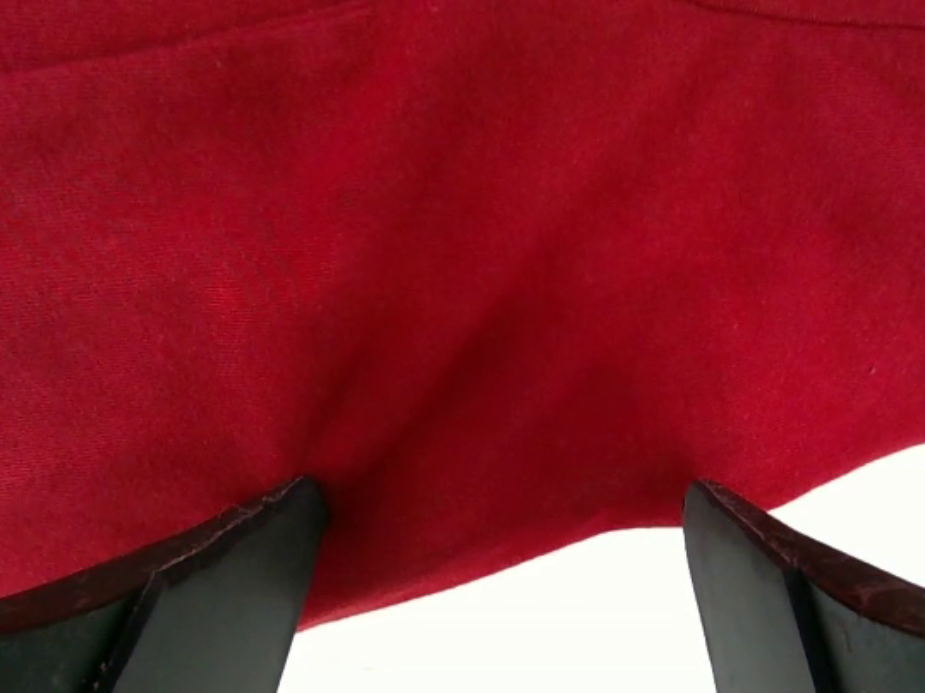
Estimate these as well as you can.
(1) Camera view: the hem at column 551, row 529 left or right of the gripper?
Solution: Right.
